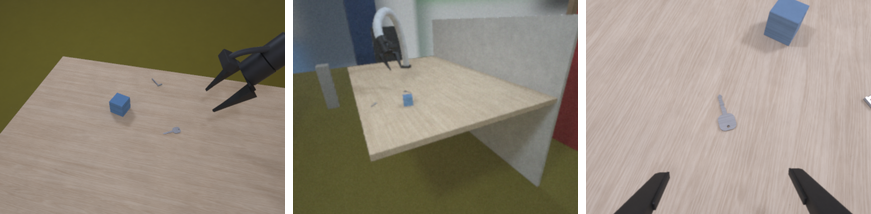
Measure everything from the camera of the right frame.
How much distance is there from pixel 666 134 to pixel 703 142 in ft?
0.170

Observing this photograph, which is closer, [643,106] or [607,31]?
[643,106]

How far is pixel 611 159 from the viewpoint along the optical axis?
237 millimetres

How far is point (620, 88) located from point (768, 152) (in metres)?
0.228

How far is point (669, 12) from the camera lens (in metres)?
0.346

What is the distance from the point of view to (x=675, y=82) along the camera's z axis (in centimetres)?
28.5

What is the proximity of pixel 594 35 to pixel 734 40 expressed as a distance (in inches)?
9.17

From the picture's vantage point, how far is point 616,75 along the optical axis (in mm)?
288

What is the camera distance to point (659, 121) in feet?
0.851

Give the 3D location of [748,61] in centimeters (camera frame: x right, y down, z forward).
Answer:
(3.3, -7.4, 30.6)

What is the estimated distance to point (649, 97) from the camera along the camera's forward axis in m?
0.274

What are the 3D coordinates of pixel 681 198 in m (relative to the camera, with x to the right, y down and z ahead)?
(-0.054, 0.106, 0.222)

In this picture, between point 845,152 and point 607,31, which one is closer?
point 845,152

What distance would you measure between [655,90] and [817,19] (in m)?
0.321

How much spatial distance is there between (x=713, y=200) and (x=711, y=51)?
0.219m

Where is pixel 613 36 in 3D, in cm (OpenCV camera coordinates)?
(-19.1, -11.7, 31.8)

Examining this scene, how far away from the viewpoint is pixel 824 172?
23.8 cm

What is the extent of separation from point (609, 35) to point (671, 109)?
0.179 metres

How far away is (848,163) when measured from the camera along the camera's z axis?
0.799 feet

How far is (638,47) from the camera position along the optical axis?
31.0 centimetres
